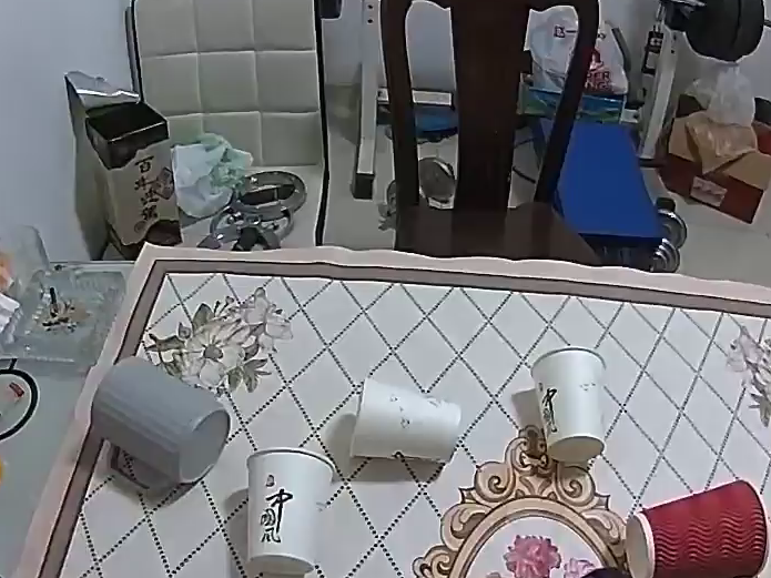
In pixel coordinates with the origin at the top-left and y increasing downward, which has the larger y value: the red cup at pixel <709, 534> or the grey ribbed mug?
Answer: the red cup
Where, left or right, would the grey ribbed mug be in a left-right mirrored copy of the picture?
Answer: right
Scanning the image like a line of English text, which would you come to first, the red cup at pixel <709, 534> or the grey ribbed mug?
Answer: the grey ribbed mug
If the items were numbered upward starting from the bottom of the picture, which of the red cup at pixel <709, 534> or the grey ribbed mug gets the smaller number?
Answer: the red cup
